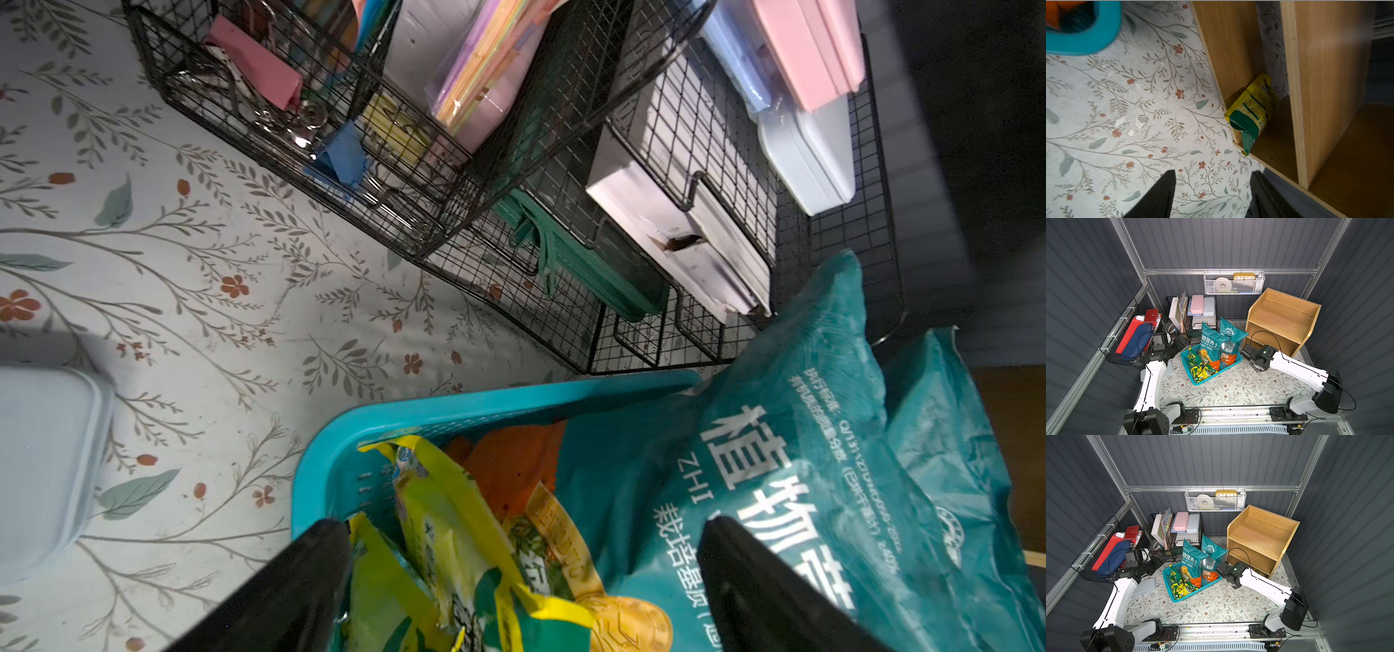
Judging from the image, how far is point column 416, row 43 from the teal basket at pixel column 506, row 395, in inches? 9.1in
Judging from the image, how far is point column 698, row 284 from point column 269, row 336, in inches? 12.2in
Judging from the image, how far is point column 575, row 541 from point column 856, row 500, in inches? 4.8in
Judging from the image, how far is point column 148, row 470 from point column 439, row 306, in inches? 8.0in
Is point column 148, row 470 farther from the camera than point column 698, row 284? no
